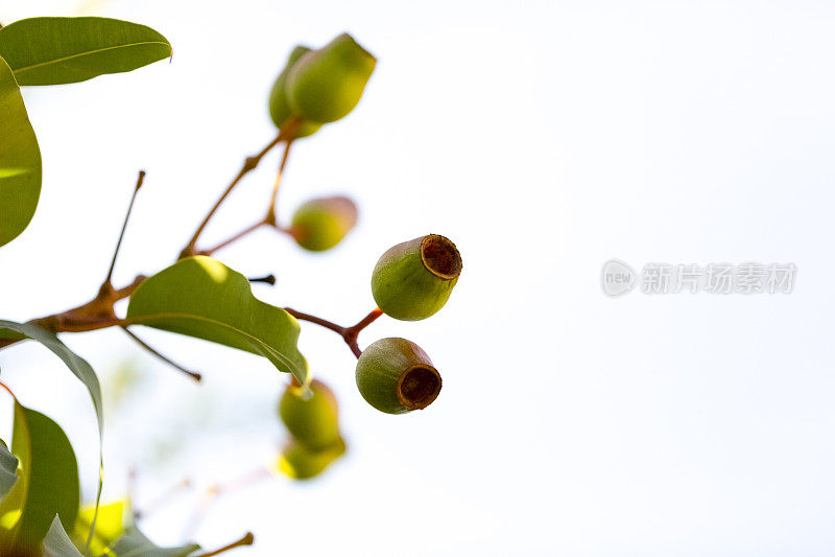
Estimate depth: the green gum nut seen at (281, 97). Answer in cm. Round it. 36
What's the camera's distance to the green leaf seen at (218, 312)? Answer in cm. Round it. 29
